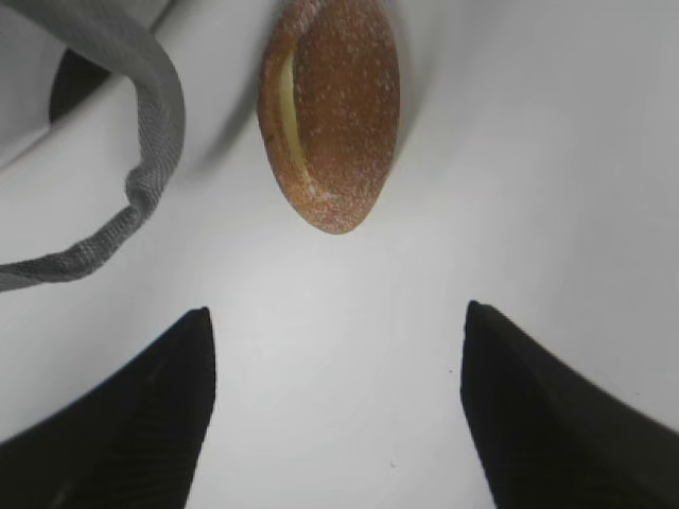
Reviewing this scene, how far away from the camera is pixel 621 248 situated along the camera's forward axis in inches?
11.06

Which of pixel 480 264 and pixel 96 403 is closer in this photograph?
pixel 96 403

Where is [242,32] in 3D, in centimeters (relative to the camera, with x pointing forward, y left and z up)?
(28.2, 5.4, 10.9)

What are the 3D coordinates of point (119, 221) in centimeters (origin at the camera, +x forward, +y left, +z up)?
(20.3, 8.6, 0.5)

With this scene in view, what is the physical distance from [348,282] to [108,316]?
0.145 metres

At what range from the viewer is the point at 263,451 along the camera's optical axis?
1.037ft

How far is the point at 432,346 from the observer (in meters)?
0.297

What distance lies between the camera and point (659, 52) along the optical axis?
26.5cm

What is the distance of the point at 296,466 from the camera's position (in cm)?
31.6

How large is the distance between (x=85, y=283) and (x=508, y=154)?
0.254m

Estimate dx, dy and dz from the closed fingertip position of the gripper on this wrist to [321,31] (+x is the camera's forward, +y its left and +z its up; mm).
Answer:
(104, 7, 113)

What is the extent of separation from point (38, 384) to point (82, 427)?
29.9cm

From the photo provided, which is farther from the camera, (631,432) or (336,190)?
(336,190)

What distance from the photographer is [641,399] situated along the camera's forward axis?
0.955 feet

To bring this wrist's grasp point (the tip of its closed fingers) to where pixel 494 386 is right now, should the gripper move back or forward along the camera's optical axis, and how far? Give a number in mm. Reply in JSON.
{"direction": "back", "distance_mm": 22}

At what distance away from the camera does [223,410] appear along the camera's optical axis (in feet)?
1.033

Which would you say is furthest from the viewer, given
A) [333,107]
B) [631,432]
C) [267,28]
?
[267,28]

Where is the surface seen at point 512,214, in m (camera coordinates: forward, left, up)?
(0.283, -0.093, 0.011)

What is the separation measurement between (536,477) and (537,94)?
233 millimetres

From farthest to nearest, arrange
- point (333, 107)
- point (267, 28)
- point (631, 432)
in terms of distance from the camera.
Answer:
point (267, 28) → point (333, 107) → point (631, 432)

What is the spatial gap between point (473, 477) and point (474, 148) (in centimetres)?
19.0

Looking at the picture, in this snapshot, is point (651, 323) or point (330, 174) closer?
point (330, 174)

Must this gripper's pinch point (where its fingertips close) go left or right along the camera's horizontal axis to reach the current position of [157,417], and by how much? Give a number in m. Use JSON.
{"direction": "left", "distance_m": 0.029}

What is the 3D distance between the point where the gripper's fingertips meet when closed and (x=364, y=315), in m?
0.179

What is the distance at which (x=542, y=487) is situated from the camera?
0.079 metres

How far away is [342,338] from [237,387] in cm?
7.1

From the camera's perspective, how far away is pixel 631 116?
0.270m
